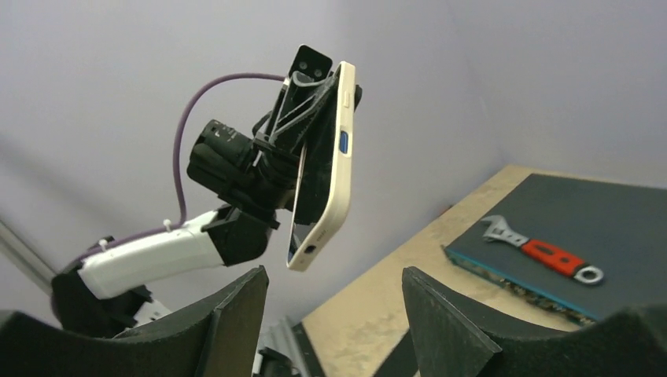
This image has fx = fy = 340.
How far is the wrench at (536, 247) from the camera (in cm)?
58.8
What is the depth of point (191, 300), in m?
0.766
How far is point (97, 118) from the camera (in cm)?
63.9
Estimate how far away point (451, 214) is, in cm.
89.6
